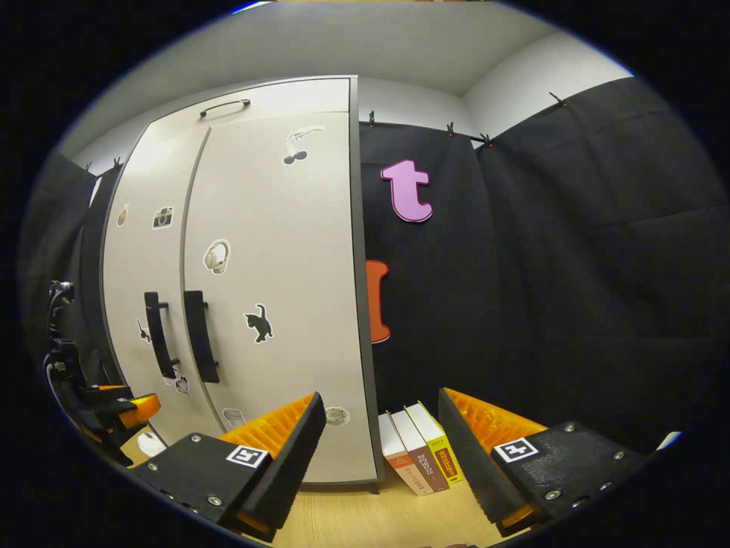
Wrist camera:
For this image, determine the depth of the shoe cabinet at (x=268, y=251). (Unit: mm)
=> 324 mm
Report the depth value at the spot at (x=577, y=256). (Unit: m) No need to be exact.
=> 0.59 m
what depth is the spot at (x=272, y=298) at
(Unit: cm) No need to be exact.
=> 32 cm
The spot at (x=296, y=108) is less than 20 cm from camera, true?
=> no
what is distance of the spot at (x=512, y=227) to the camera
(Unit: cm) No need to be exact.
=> 84 cm
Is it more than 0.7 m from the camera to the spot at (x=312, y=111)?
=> no
